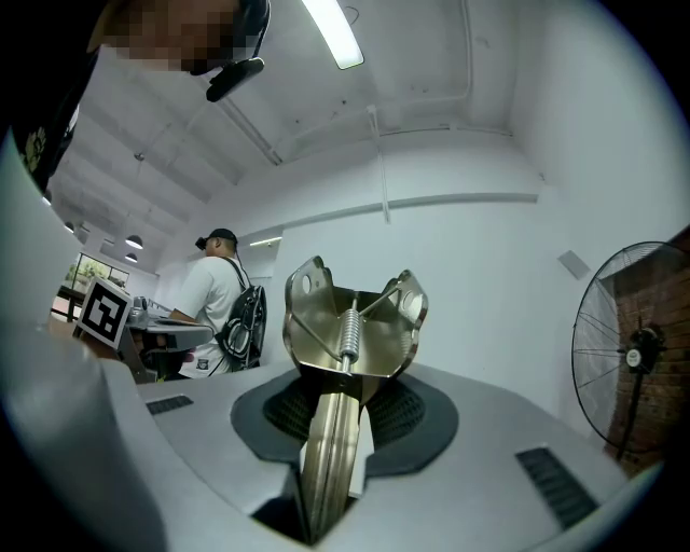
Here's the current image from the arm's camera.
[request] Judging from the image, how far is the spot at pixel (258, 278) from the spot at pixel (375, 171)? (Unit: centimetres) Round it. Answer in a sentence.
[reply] A string stretched from the spot at pixel (258, 278) to the spot at pixel (375, 171) would measure 350 centimetres.
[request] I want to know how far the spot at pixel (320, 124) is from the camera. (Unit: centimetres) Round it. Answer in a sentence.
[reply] In this image, the depth of the spot at pixel (320, 124) is roughly 139 centimetres.
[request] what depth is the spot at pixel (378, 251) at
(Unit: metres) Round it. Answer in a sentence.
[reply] The camera sees the spot at pixel (378, 251) at a depth of 1.09 metres.
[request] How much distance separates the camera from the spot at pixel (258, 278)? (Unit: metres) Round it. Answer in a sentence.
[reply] Measured from the camera, the spot at pixel (258, 278) is 3.63 metres away.
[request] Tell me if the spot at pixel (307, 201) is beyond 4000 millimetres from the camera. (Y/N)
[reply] N.
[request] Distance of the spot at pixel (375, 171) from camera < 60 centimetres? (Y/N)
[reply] N.
